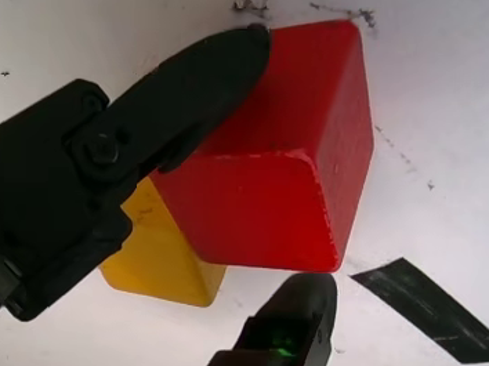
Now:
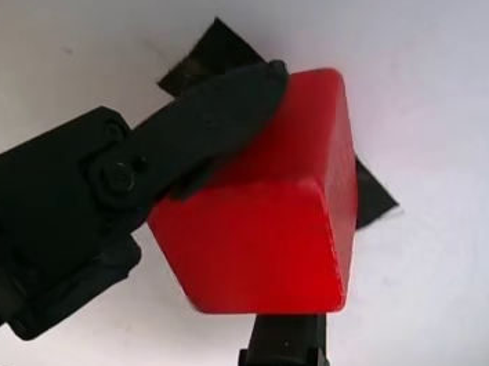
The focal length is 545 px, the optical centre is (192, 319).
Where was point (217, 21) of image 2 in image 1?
[402, 258]
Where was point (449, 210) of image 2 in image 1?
out of view
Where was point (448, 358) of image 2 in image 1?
out of view
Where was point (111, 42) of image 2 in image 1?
hidden
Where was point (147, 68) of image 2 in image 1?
[345, 269]
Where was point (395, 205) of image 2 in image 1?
out of view
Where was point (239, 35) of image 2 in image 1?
[416, 266]
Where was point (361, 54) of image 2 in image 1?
out of view
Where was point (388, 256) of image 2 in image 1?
out of view
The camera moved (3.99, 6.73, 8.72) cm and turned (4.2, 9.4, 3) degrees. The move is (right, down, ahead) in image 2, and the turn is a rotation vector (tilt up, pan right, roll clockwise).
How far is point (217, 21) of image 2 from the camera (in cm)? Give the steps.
In image 1: (402, 258)
Lens distortion: small
Corrected for the turn = (402, 258) rotated by (-4.2, -9.4, -3) degrees = (301, 292)
Disparity in y = 292 - 21 = 271 px
Pixels from centre = 292 - 319 = -27 px
Depth = (focal length * move down - pixels from centre * move ahead) / disparity = (545 * 6.73 - (-27) * 8.72) / 271 = (3667.85 - (-235.44)) / 271 = 3903.29 / 271 = 14.4 cm
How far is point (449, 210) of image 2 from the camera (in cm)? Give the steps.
In image 1: out of view, so can't triangulate
Depth ≈ 17.8 cm
